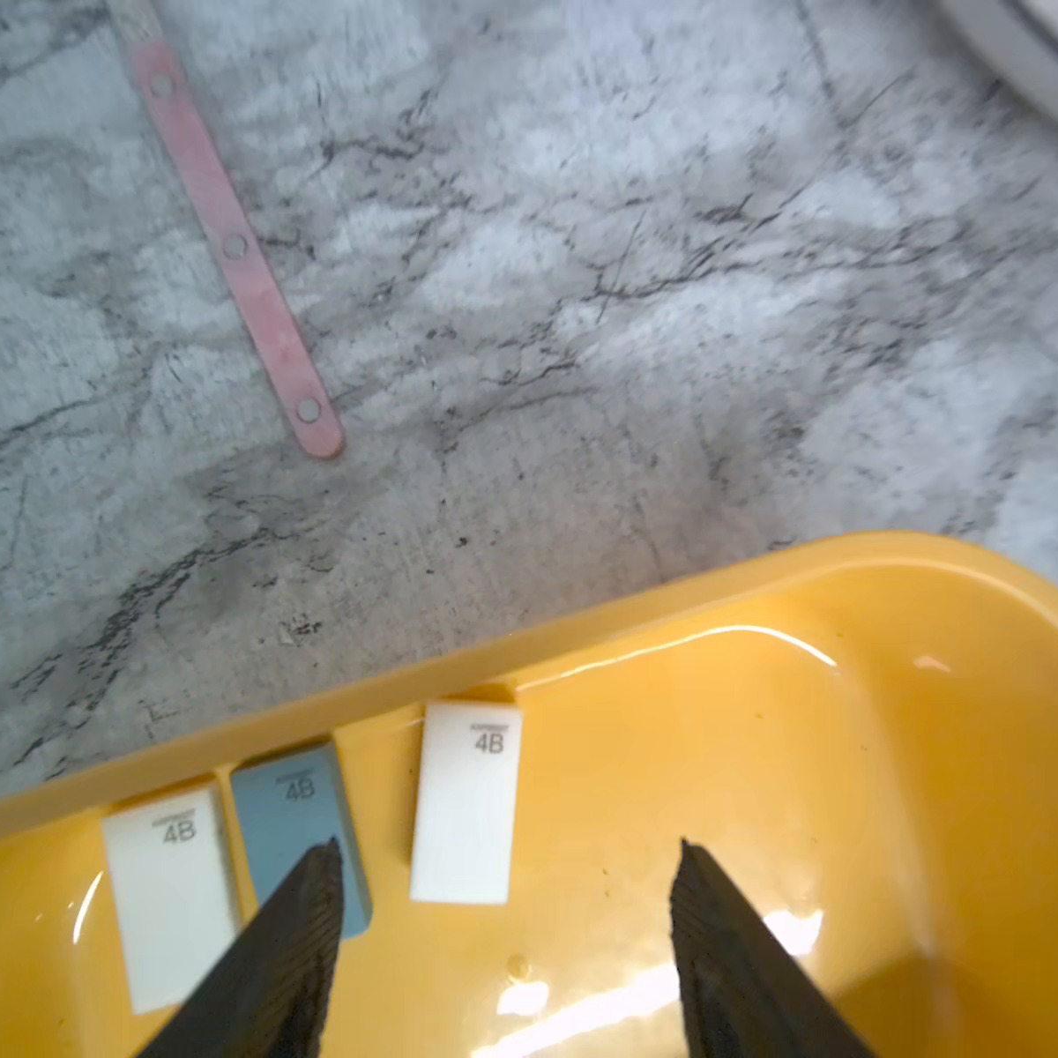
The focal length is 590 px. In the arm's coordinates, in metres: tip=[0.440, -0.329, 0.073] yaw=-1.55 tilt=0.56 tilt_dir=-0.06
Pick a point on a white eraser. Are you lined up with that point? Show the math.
White eraser: at (466, 802)
Spot straight below the gripper: (485, 779)
Gap right in the picture ≈ -0.005 m
Gap up in the picture ≈ -0.005 m
Picture right, in the arm's axes = (cos(yaw), sin(yaw)) = (cos(-1.55), sin(-1.55)) = (0.021, -1.000)
Picture up, in the arm's axes = (-sin(yaw), cos(yaw)) = (1.000, 0.021)
Move = gap right × picture right + gap up × picture up = -0.005 × (0.021, -1.000) + (-0.005) × (1.000, 0.021) = (-0.005, 0.005) m
Target = tip + move = (0.440, -0.329) + (-0.005, 0.005) = (0.435, -0.324) m
Length of the move = √((-0.005)² + 0.005²) = 0.007 m
Lined up (within 0.02 m)? 0.007 < 0.02, so yes
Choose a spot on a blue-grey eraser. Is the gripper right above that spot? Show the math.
Blue-grey eraser: at (294, 815)
Spot straight below the gripper: (485, 779)
Gap right in the picture ≈ -0.046 m
Gap up in the picture ≈ -0.007 m
Picture right, in the arm's axes = (cos(yaw), sin(yaw)) = (cos(-1.55), sin(-1.55)) = (0.021, -1.000)
Picture up, in the arm's axes = (-sin(yaw), cos(yaw)) = (1.000, 0.021)
Move = gap right × picture right + gap up × picture up = -0.046 × (0.021, -1.000) + (-0.007) × (1.000, 0.021) = (-0.008, 0.046) m
Target = tip + move = (0.440, -0.329) + (-0.008, 0.046) = (0.432, -0.283) m
Length of the move = √((-0.008)² + 0.046²) = 0.047 m
Lined up (within 0.02 m)? 0.047 ≥ 0.02, so no
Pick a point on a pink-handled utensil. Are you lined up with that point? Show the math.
Pink-handled utensil: at (229, 237)
Spot straight below the gripper: (485, 779)
Gap right in the picture ≈ -0.066 m
Gap up in the picture ≈ 0.129 m
Picture right, in the arm's axes = (cos(yaw), sin(yaw)) = (cos(-1.55), sin(-1.55)) = (0.021, -1.000)
Picture up, in the arm's axes = (-sin(yaw), cos(yaw)) = (1.000, 0.021)
Move = gap right × picture right + gap up × picture up = -0.066 × (0.021, -1.000) + 0.129 × (1.000, 0.021) = (0.128, 0.069) m
Target = tip + move = (0.440, -0.329) + (0.128, 0.069) = (0.568, -0.260) m
Length of the move = √(0.128² + 0.069²) = 0.145 m
Lined up (within 0.02 m)? 0.145 ≥ 0.02, so no
